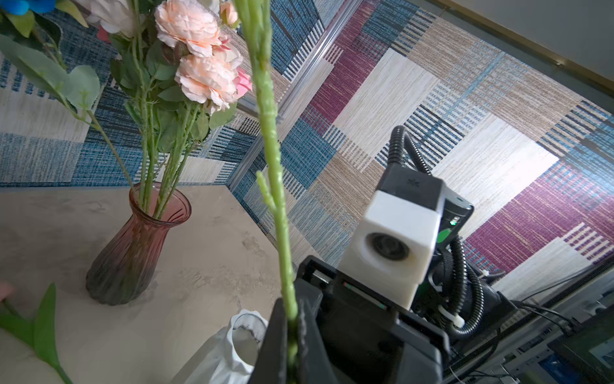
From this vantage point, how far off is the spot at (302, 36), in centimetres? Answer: About 72 centimetres
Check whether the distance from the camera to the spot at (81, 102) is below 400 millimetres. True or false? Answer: True
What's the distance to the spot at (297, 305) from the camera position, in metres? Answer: About 0.09 metres
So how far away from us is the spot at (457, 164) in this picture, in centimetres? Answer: About 67 centimetres
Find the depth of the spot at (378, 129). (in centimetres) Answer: About 75 centimetres
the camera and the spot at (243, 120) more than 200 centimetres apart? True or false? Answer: False
